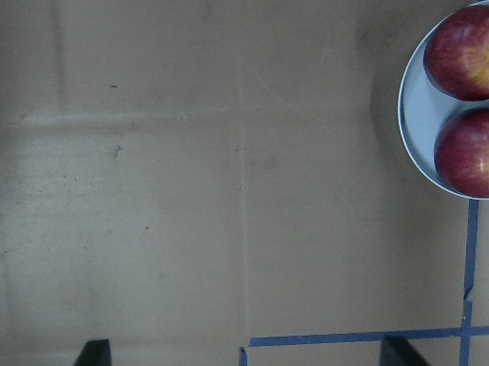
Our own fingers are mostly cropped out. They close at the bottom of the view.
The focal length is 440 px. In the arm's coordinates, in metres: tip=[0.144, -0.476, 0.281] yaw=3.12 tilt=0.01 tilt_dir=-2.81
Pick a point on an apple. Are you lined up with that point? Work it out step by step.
Apple: at (469, 47)
Where the gripper would land: (220, 221)
Error right in the picture ≈ 0.197 m
Error up in the picture ≈ 0.147 m
Picture right, in the arm's axes = (cos(yaw), sin(yaw)) = (cos(3.12), sin(3.12)) = (-1.000, 0.022)
Picture up, in the arm's axes = (-sin(yaw), cos(yaw)) = (-0.022, -1.000)
Move = error right * picture right + error up * picture up = 0.197 * (-1.000, 0.022) + 0.147 * (-0.022, -1.000) = (-0.200, -0.143) m
Target = tip + move = (0.144, -0.476) + (-0.200, -0.143) = (-0.056, -0.619) m
Distance to move = sqrt((-0.200)^2 + (-0.143)^2) = 0.246 m
Lined up (within 0.02 m)? 0.246 >= 0.02, so no
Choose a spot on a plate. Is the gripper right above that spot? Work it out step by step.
Plate: at (424, 107)
Where the gripper would land: (220, 221)
Error right in the picture ≈ 0.194 m
Error up in the picture ≈ 0.105 m
Picture right, in the arm's axes = (cos(yaw), sin(yaw)) = (cos(3.12), sin(3.12)) = (-1.000, 0.022)
Picture up, in the arm's axes = (-sin(yaw), cos(yaw)) = (-0.022, -1.000)
Move = error right * picture right + error up * picture up = 0.194 * (-1.000, 0.022) + 0.105 * (-0.022, -1.000) = (-0.196, -0.101) m
Target = tip + move = (0.144, -0.476) + (-0.196, -0.101) = (-0.052, -0.577) m
Distance to move = sqrt((-0.196)^2 + (-0.101)^2) = 0.220 m
Lined up (within 0.02 m)? 0.220 >= 0.02, so no
